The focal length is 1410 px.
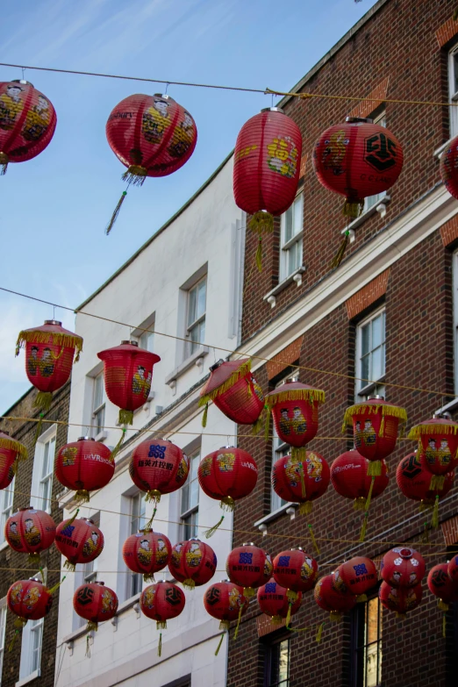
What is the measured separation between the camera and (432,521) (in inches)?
629

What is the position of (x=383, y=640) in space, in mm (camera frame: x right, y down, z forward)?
(1937, 3709, 17656)

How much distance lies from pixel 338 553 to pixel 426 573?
2339 mm

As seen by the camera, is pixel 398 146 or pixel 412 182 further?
pixel 412 182

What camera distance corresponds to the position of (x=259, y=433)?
22094 millimetres

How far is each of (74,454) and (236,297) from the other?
6.99 m

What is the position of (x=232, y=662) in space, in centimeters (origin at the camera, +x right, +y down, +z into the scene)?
(6, 483, 2134)

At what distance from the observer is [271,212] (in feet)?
45.1

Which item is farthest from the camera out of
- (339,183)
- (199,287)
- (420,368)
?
(199,287)

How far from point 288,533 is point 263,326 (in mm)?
3643

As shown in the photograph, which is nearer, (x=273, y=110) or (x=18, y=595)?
(x=273, y=110)

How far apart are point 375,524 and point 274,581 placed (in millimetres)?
1531

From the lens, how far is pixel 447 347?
18.0 m

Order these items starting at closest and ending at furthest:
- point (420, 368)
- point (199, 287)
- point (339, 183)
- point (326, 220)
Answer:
1. point (339, 183)
2. point (420, 368)
3. point (326, 220)
4. point (199, 287)

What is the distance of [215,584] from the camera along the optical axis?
1875cm

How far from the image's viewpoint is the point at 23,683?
28.5m

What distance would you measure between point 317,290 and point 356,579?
5931mm

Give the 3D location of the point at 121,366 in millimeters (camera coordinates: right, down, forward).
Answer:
(-1275, 271, 16750)

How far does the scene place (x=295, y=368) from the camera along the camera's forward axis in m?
21.5

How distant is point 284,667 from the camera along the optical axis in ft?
66.1

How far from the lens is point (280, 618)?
59.1 ft

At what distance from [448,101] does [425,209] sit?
5.52 ft

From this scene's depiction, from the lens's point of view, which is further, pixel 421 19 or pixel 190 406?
pixel 190 406
